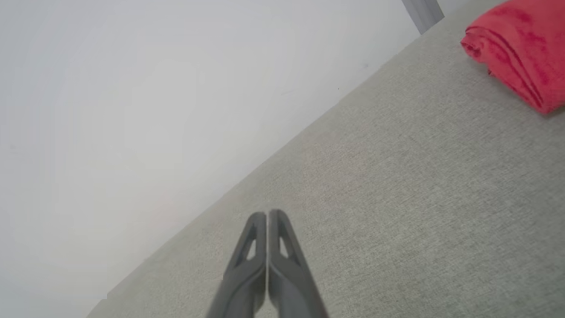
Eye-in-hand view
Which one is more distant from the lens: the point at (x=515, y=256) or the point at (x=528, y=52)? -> the point at (x=528, y=52)
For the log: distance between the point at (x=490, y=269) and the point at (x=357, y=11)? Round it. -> about 0.52 m
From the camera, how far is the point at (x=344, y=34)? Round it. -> about 0.58 m
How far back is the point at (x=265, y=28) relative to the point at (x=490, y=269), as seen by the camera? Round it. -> about 0.39 m
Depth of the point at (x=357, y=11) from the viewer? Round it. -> about 0.56 m
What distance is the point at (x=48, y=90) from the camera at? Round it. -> about 0.50 m
